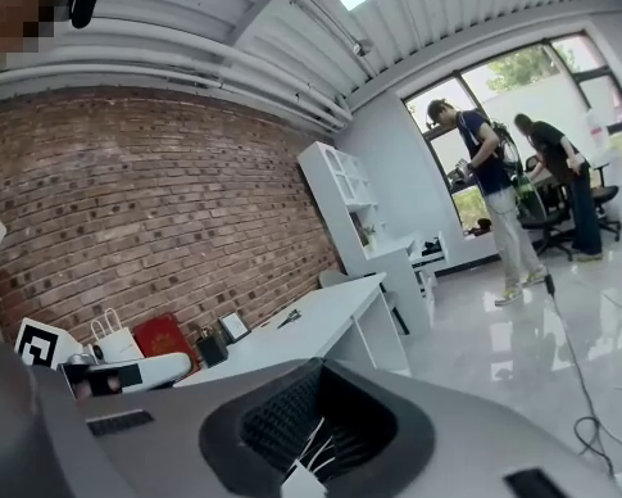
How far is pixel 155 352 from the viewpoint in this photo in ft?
1.911

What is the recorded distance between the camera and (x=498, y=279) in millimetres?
1480

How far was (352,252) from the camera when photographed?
165.9 cm

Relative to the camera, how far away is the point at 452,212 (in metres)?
2.086

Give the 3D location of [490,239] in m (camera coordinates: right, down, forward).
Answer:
(2.195, -0.169, 1.850)

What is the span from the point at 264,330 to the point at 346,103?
3.064 meters

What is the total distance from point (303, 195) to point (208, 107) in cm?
109.1

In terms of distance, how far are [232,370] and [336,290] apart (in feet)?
2.242

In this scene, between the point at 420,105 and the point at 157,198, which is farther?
the point at 420,105

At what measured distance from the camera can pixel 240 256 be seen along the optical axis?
1.113m

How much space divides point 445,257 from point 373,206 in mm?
1084

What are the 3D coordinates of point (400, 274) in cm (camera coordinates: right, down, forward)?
(71.4, 19.2, 143.8)

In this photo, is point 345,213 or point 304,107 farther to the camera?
point 304,107

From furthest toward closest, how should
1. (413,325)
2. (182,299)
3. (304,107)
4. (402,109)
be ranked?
(402,109)
(304,107)
(413,325)
(182,299)

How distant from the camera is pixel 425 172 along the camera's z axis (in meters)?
2.185

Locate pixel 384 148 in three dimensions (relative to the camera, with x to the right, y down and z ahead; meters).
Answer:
(0.972, -1.388, 2.410)

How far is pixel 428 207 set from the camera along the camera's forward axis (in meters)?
2.239

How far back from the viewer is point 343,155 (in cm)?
202.8

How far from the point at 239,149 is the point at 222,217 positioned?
0.633 m

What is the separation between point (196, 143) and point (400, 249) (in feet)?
5.352

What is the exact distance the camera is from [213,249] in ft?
3.301

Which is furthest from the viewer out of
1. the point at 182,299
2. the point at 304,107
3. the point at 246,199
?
the point at 304,107
